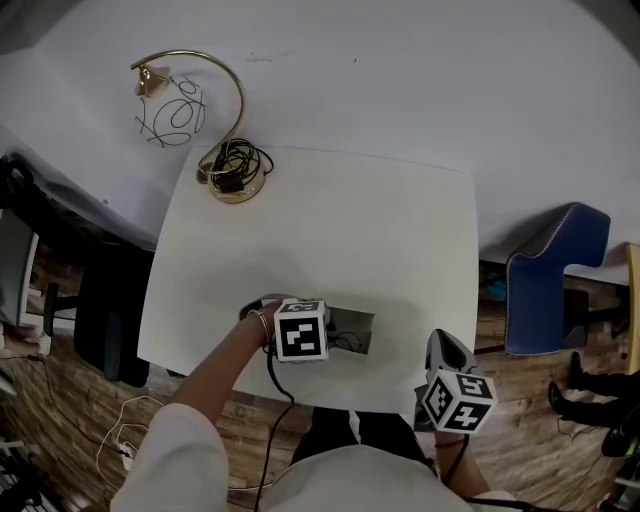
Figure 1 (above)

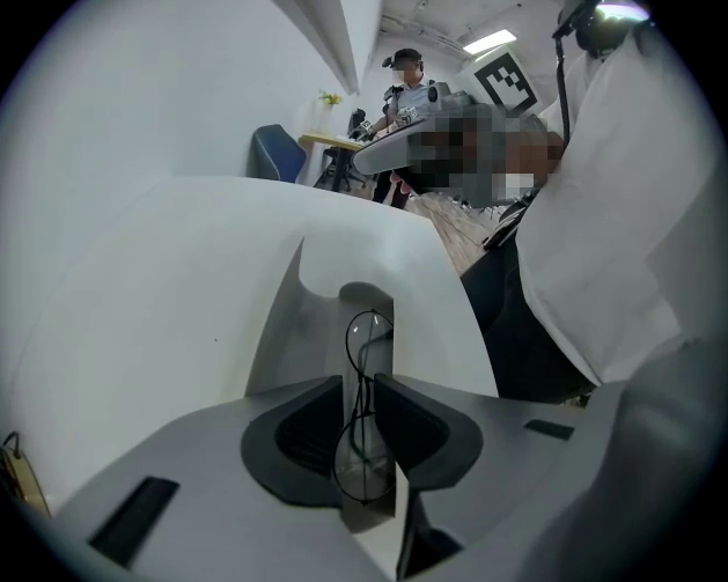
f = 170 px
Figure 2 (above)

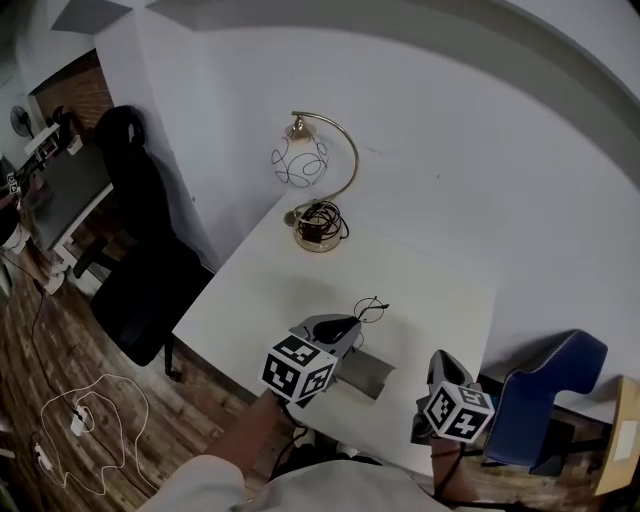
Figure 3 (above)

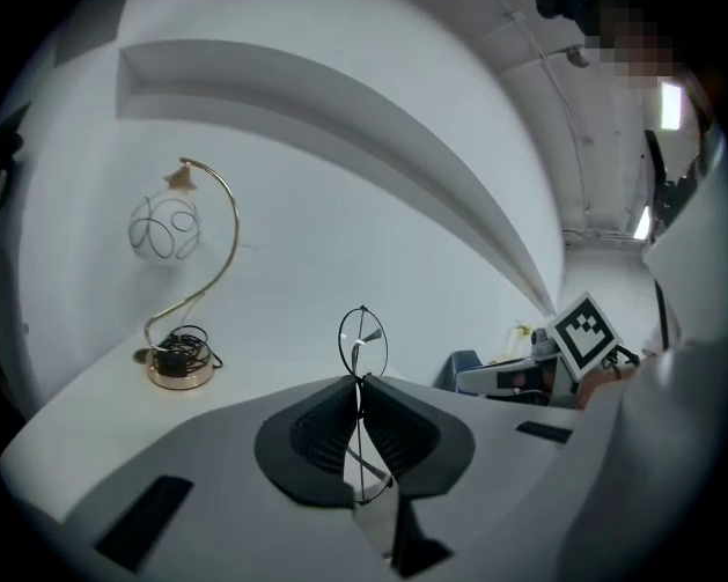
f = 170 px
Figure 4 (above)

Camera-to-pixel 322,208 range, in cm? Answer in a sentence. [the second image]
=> It's 26.1cm away.
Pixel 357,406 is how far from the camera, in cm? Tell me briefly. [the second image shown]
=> Roughly 11.9cm.
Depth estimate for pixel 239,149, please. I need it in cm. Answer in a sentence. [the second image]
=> I'd estimate 43.3cm.
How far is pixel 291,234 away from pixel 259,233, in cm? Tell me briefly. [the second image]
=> About 4.0cm, straight-line.
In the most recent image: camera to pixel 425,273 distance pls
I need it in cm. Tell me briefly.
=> Close to 63.0cm.
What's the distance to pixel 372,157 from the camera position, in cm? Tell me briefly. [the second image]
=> Close to 14.7cm.
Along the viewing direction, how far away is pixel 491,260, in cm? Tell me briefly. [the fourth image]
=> Depth: 86.7cm.
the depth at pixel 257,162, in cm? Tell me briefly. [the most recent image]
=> Approximately 33.1cm.
